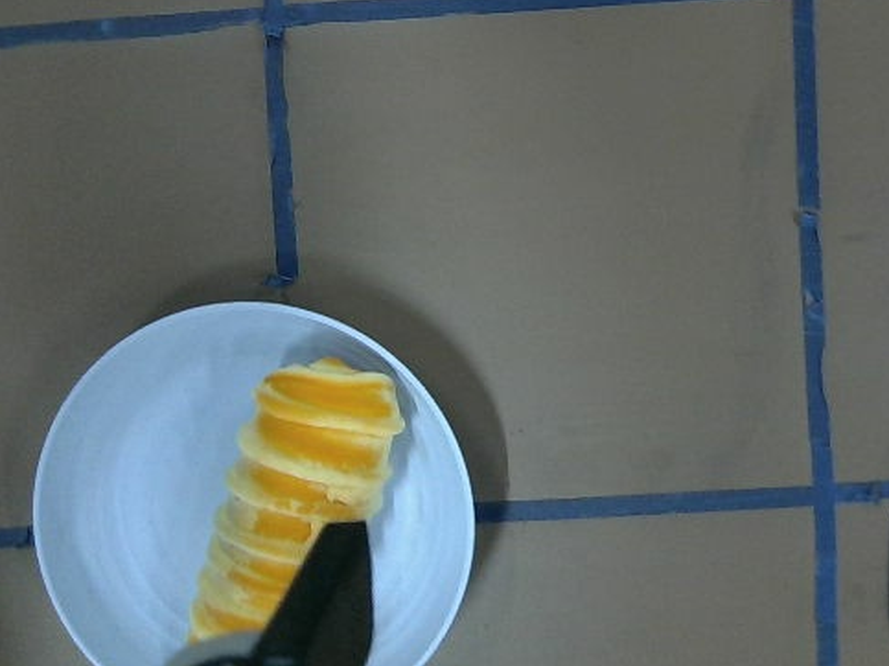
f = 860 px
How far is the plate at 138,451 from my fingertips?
13.0 inches
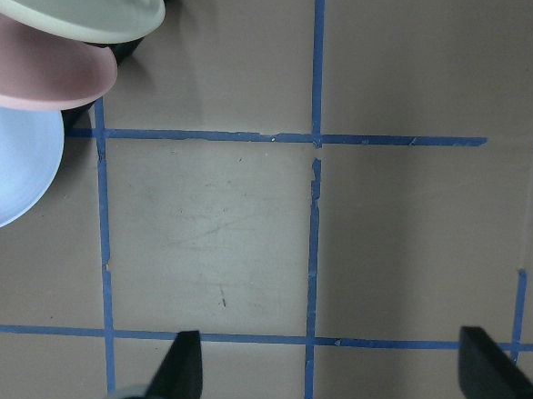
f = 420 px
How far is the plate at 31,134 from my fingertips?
16.9 inches
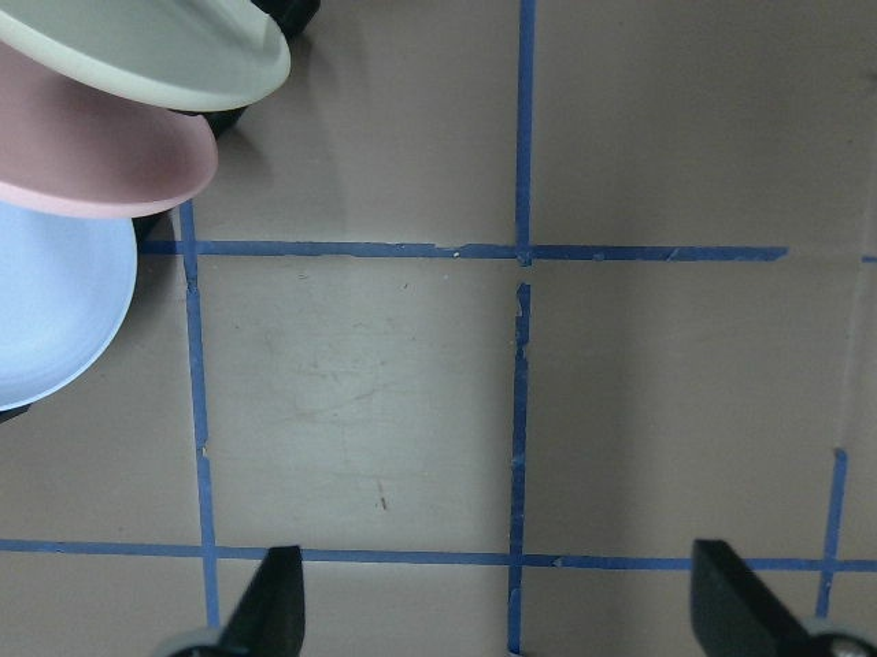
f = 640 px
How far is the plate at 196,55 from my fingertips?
11.2 inches
